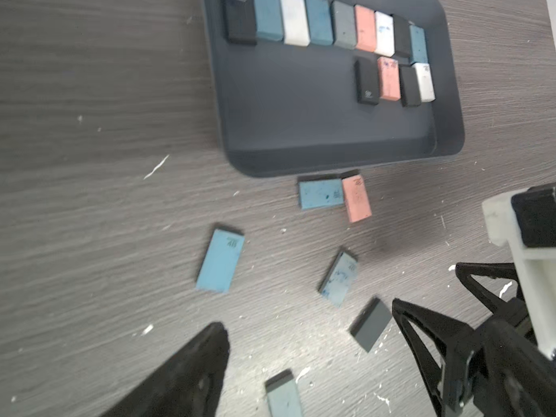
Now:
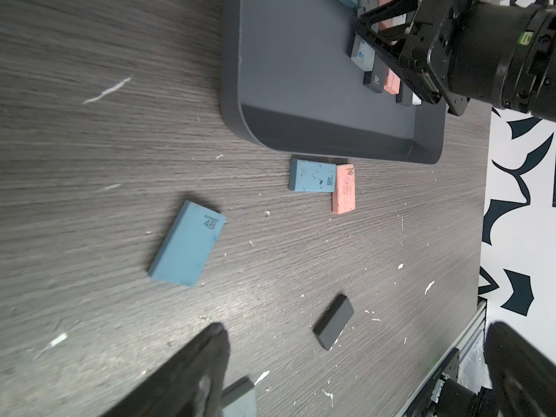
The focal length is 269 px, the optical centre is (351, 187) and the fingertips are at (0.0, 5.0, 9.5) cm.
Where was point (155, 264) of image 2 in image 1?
[198, 277]
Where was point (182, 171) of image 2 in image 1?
[211, 209]
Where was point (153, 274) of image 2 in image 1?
[196, 283]
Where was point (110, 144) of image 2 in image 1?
[163, 200]
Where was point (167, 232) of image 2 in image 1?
[205, 254]
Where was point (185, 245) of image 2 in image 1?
[215, 262]
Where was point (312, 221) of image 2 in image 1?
[329, 232]
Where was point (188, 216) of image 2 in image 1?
[214, 240]
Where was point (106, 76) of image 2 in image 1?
[155, 158]
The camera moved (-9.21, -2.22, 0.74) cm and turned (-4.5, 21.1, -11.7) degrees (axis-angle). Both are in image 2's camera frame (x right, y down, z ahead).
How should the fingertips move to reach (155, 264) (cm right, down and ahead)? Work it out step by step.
Same point in image 1: (198, 277)
Lens distortion: small
Corrected for the turn = (198, 277) rotated by (4.5, -21.1, 11.7) degrees = (8, 227)
Shift in x = 8 - 155 = -147 px
Pixels from centre = 8 - 351 = -343 px
Depth = (focal length × move right - pixels from centre × move ahead) / shift = (269 × (-9.21) - (-343) × 0.74) / (-147) = (-2477.49 - (-253.82)) / (-147) = -2223.67 / (-147) = 15.1 cm
Right of the camera ≈ -11.0 cm
Down from the camera ≈ 4.1 cm
From the fingertips = (right, down, depth) - fingertips = (-11.0, 4.1, 15.1) - (0.0, 5.0, 9.5) = (-11.0, -0.9, 5.6) cm
Between the fingers? no
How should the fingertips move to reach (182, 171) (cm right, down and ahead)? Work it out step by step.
Same point in image 1: (211, 209)
Lens distortion: small
Corrected for the turn = (211, 209) rotated by (4.5, -21.1, 11.7) degrees = (46, 140)
Shift in x = 46 - 182 = -136 px
Pixels from centre = 46 - 351 = -305 px
Depth = (focal length × move right - pixels from centre × move ahead) / shift = (269 × (-9.21) - (-305) × 0.74) / (-136) = (-2477.49 - (-225.7)) / (-136) = -2251.79 / (-136) = 16.6 cm
Right of the camera = (x - centre x) × depth / focal length = (182 - 351) × 16.6 / 269 = -10.4 cm
Down from the camera = (y - centre y) × depth / focal length = (171 - 187) × 16.6 / 269 = -1.0 cm
From the fingertips = (right, down, depth) - fingertips = (-10.4, -1.0, 16.6) - (0.0, 5.0, 9.5) = (-10.4, -6.0, 7.1) cm
Between the fingers? no
